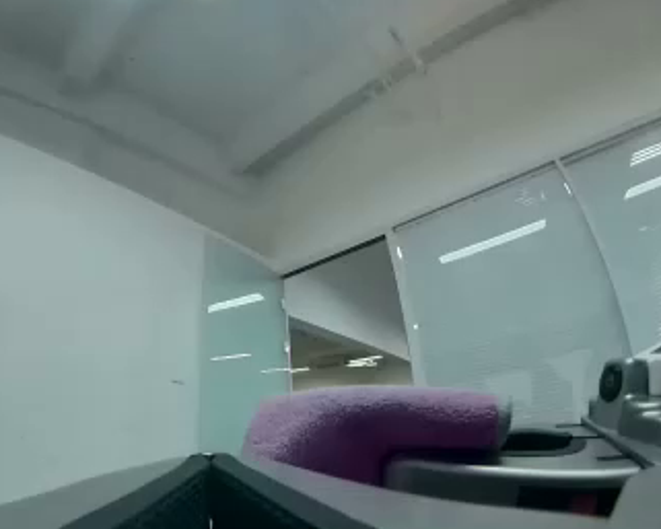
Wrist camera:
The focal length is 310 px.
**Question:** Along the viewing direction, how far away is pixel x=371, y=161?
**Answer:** 233.5 centimeters

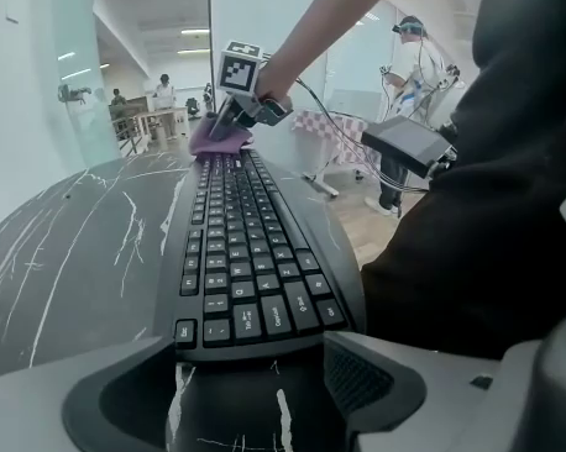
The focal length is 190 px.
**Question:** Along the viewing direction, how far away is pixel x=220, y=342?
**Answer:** 9.1 centimeters

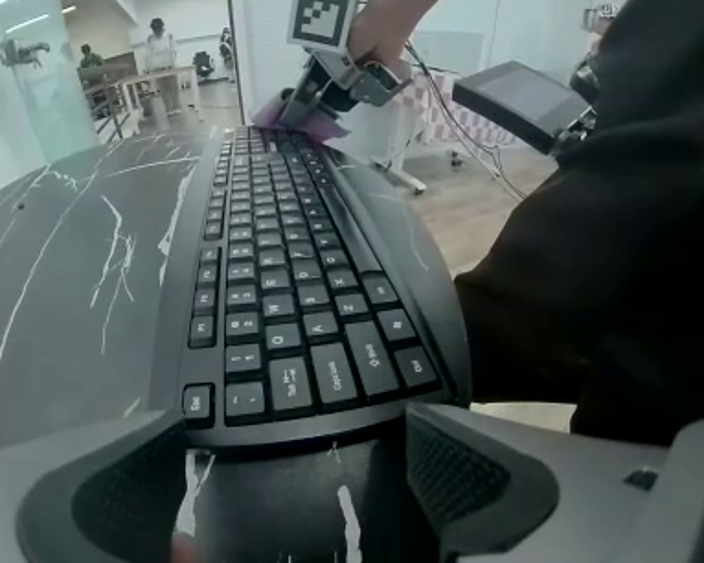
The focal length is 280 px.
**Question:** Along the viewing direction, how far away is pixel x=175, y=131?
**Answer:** 43.5 centimeters

